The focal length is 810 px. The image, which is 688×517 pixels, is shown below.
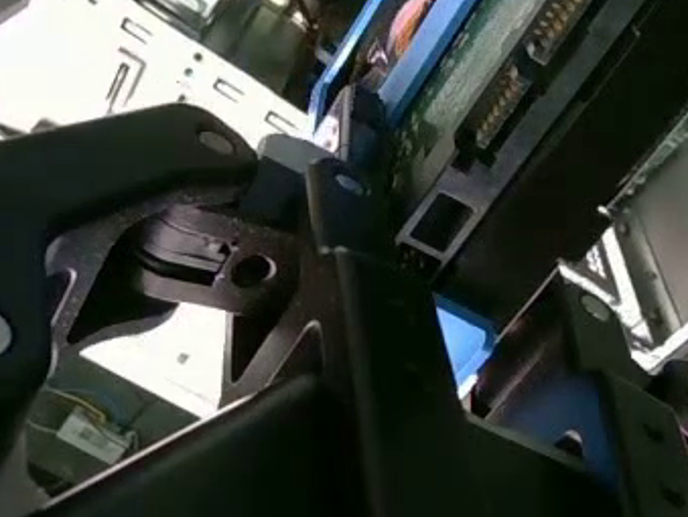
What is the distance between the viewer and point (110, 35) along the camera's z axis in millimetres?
284

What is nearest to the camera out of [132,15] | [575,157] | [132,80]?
[575,157]

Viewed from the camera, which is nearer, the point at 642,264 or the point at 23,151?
the point at 23,151

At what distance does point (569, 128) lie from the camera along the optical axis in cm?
11.1

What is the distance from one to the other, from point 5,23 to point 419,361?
0.446m

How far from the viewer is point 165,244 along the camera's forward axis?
114mm

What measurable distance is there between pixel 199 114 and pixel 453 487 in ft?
0.223

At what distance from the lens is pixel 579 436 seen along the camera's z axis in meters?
0.102

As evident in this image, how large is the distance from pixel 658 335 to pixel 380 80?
0.789 ft

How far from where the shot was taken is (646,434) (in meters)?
0.096

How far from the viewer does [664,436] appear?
0.320 feet

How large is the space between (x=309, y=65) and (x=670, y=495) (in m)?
0.267

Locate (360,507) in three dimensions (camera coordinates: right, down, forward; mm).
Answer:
(1, 21, 70)

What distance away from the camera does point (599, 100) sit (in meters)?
0.108

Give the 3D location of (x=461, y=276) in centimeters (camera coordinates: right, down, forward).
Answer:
(1.8, 0.3, 12.5)

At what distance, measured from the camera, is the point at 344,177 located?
0.122 m

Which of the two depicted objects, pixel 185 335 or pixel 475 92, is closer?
pixel 475 92

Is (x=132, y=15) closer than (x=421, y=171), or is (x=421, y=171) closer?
(x=421, y=171)

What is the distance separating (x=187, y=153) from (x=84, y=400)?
178.2 cm

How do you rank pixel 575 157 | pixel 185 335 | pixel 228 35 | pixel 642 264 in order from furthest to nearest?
pixel 185 335 > pixel 642 264 > pixel 228 35 > pixel 575 157

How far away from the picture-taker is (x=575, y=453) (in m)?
0.102

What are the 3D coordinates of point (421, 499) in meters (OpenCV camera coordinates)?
(0.007, 0.021, 0.071)

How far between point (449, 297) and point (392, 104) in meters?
0.042
